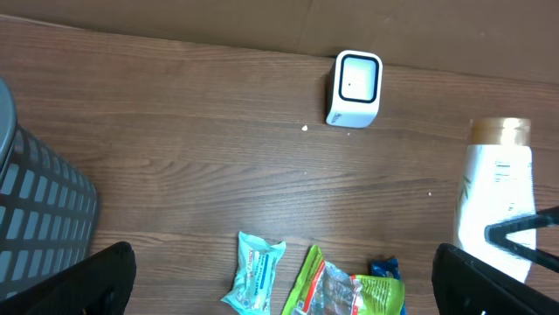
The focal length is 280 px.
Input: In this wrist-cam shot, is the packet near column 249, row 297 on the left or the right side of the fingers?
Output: Left!
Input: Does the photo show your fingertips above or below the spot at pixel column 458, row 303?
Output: Above.
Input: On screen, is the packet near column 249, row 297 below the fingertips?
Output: Yes.
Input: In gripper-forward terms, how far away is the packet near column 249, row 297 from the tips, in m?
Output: Approximately 0.215 meters.
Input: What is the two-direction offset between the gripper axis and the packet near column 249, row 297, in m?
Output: Left 0.046 meters / down 0.297 meters.
